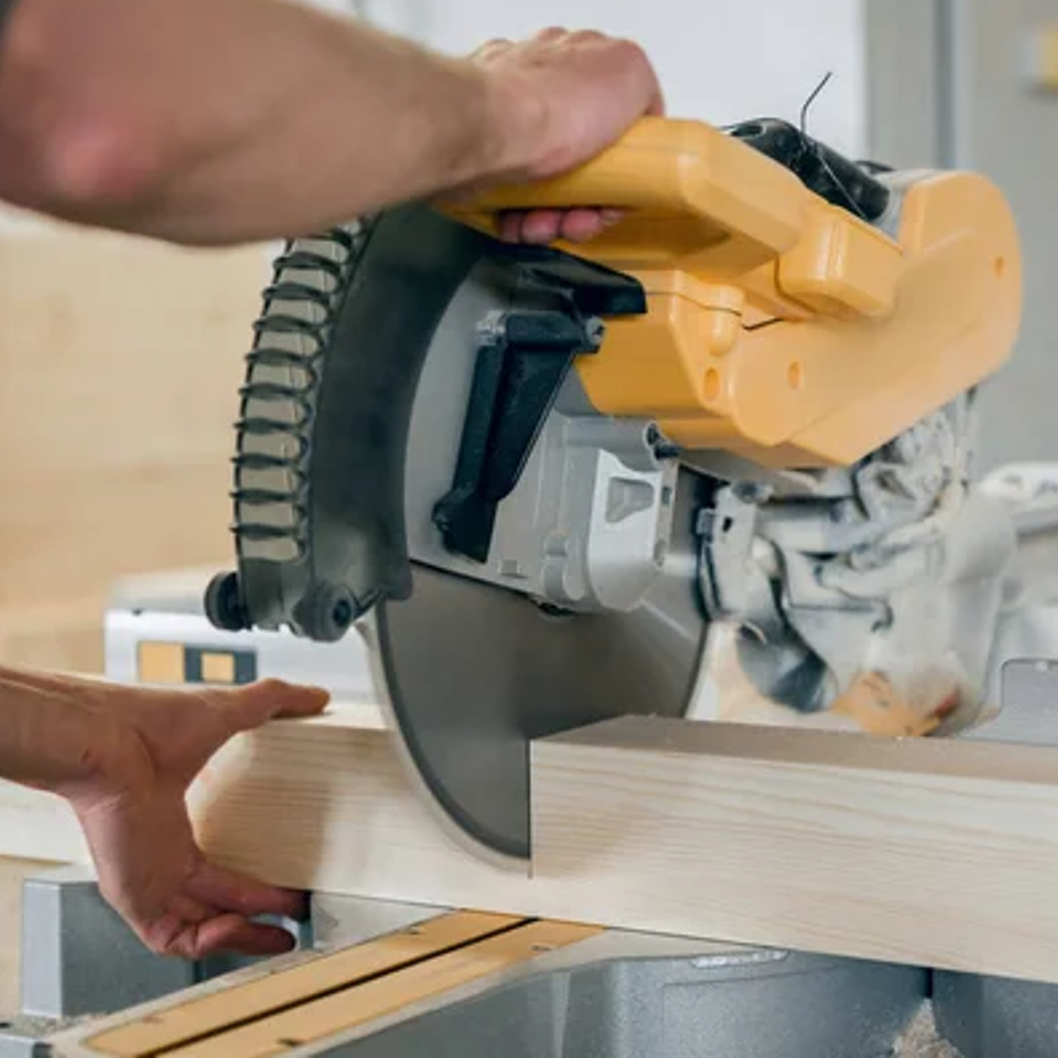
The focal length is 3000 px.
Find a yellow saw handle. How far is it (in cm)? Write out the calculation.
Pixel: (783, 295)
Edges: (445, 210), (1013, 338)
Size in the image = √((1013 − 445)² + (338 − 210)²) = 582 px
Physical size ≈ 26.2 cm
Depth = focal length × physical size ÷ size in the image = 3000 × 26.2 ÷ 582 = 135.1 cm
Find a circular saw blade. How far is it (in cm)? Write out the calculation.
Pixel: (478, 625)
Edges: (413, 212), (526, 855)
Size in the image = √((526 − 413)² + (855 − 212)²) = 653 px
Physical size ≈ 30.5 cm
Depth = focal length × physical size ÷ size in the image = 3000 × 30.5 ÷ 653 = 140.1 cm
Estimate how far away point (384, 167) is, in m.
1.072
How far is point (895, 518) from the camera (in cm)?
161.8
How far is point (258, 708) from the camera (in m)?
1.526
